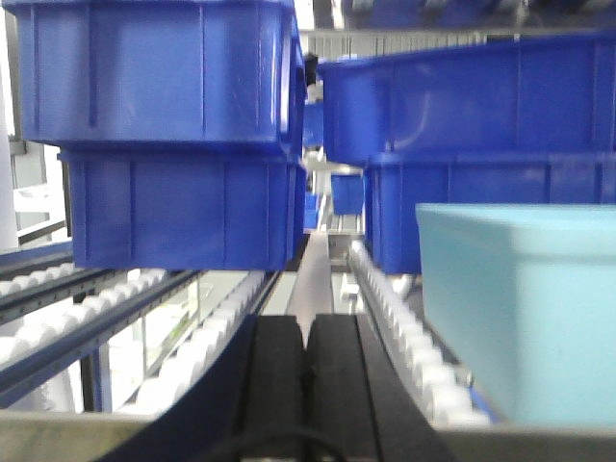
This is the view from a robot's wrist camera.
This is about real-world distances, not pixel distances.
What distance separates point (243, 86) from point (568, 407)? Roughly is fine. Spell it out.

four hundred thirty-five millimetres

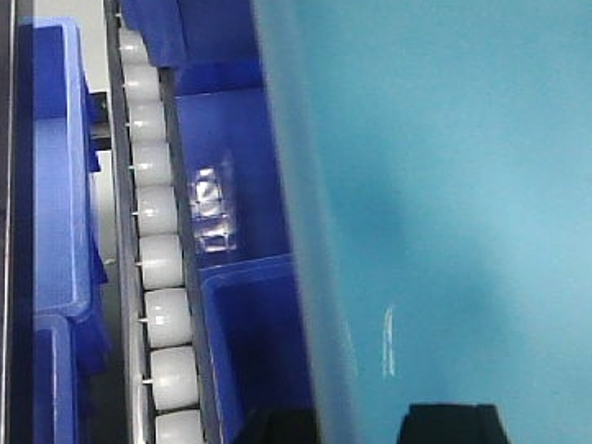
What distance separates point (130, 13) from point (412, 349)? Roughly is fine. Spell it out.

three hundred seventy-eight millimetres

